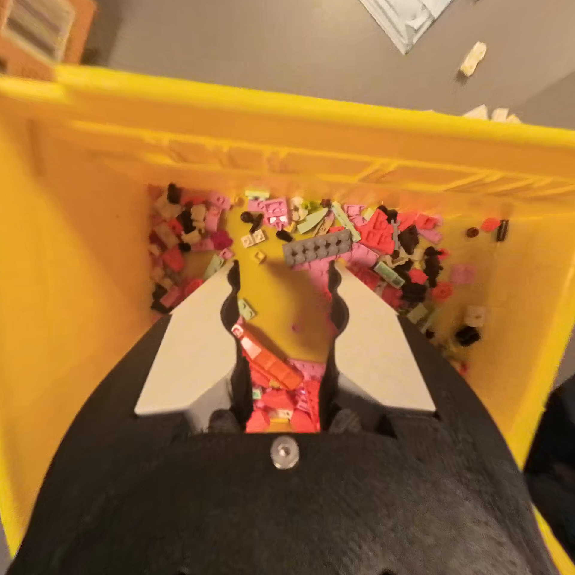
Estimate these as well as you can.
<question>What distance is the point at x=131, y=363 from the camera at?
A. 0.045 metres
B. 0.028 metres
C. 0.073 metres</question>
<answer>C. 0.073 metres</answer>
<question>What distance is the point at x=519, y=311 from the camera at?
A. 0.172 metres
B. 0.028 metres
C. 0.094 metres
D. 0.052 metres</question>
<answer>A. 0.172 metres</answer>
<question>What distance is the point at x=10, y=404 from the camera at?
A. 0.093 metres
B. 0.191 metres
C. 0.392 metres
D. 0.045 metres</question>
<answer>A. 0.093 metres</answer>
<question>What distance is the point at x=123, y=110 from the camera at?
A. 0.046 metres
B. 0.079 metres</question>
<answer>B. 0.079 metres</answer>
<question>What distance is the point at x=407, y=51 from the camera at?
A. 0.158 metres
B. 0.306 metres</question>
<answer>A. 0.158 metres</answer>
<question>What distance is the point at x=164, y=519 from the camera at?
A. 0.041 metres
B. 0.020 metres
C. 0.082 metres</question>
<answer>A. 0.041 metres</answer>
